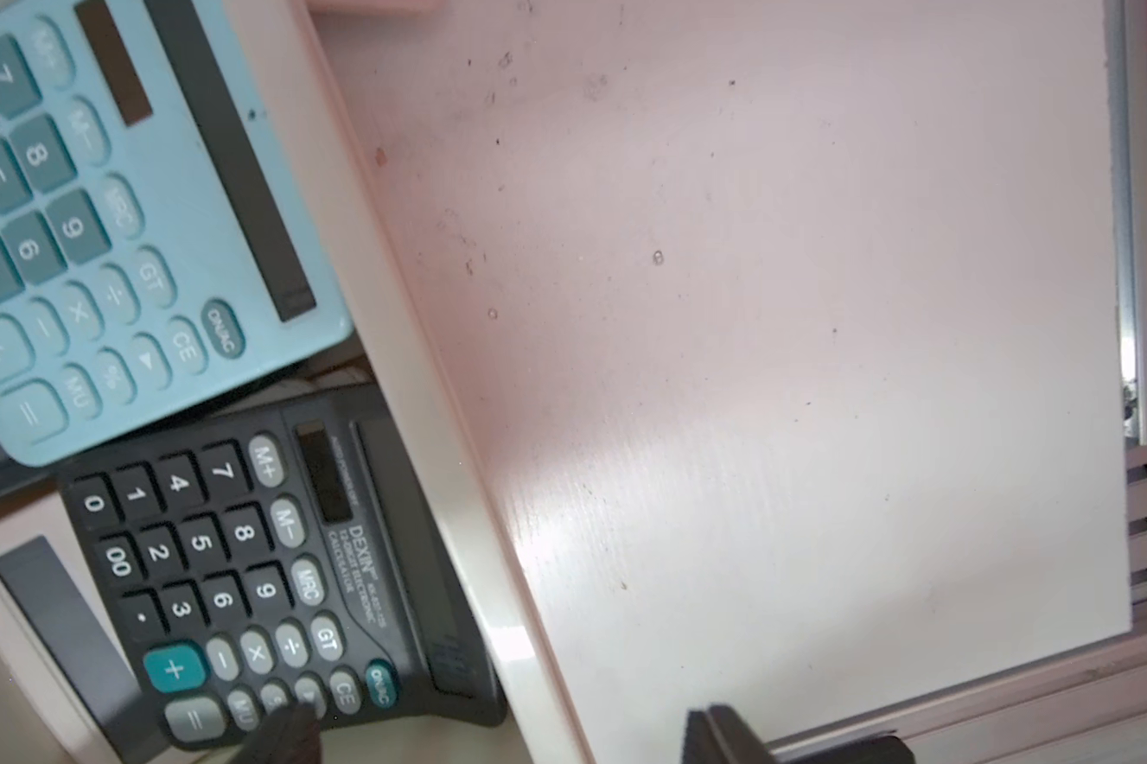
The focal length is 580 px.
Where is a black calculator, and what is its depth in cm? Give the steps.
Pixel: (273, 571)
Edge pixels: (214, 419), (334, 727)
Span in the image = sqrt((334 - 214)^2 + (727 - 419)^2) = 331 px
Real span ≈ 11.6 cm
Depth = focal length * real span / span in the image = 580 * 11.6 / 331 = 20.3 cm
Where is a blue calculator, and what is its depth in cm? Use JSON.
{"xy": [71, 171], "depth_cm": 17.6}
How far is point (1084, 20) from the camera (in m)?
0.25
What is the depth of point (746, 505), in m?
0.29
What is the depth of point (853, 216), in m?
0.26
